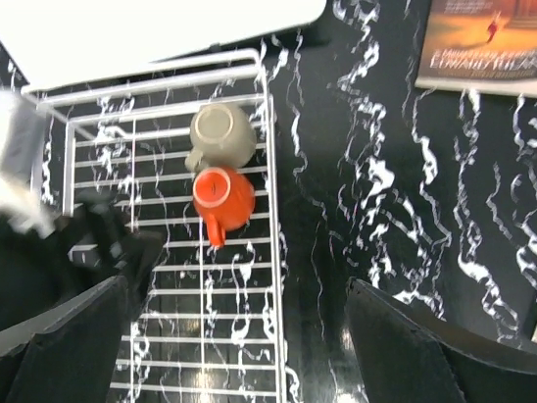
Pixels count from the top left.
After applying np.flipud to the image, which would appear higher, the cup at (x=224, y=200) or the book at (x=485, y=46)? Return JSON.

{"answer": "the cup"}

If the gripper pushed the book at (x=485, y=46) sideways away from itself, which way would the book at (x=485, y=46) slide, right or left, from the camera's view? Return JSON.

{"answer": "right"}

If this photo were flipped vertically, top to bottom, would the cup at (x=224, y=200) be on the left or right side of the book at (x=485, y=46)? Return JSON.

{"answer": "left"}

